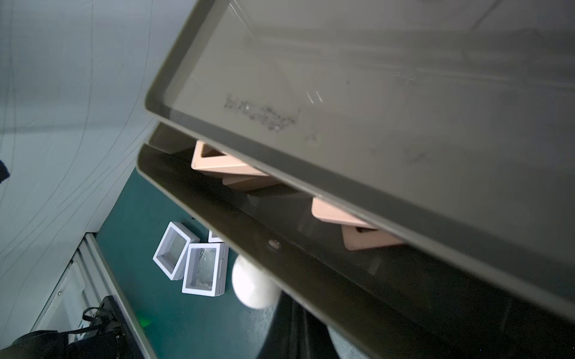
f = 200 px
3D dist the spot at pixel (96, 243) to the spot at pixel (207, 268): 0.372 m.
depth of the spot at pixel (207, 268): 0.328 m.
3D dist the spot at pixel (173, 78) to the spot at pixel (240, 88): 0.055 m.
Euclidean the spot at pixel (340, 12)–the spot at pixel (240, 98): 0.056 m.
the spot at pixel (240, 88) depth: 0.097 m.
closer: the spot at pixel (173, 78) or the spot at pixel (340, 12): The spot at pixel (340, 12).
